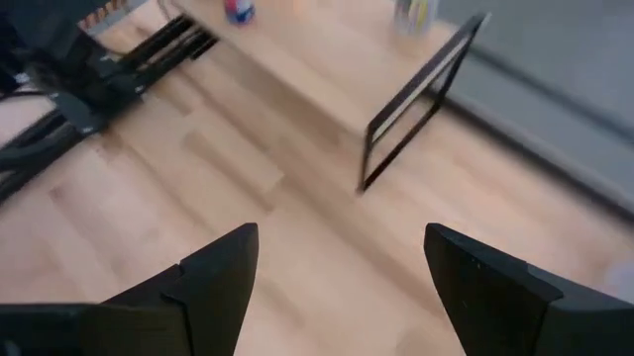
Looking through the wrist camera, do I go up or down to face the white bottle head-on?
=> Up
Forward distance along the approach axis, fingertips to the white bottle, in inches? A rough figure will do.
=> Roughly 13 inches
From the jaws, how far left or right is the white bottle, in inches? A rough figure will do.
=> Right by 4 inches
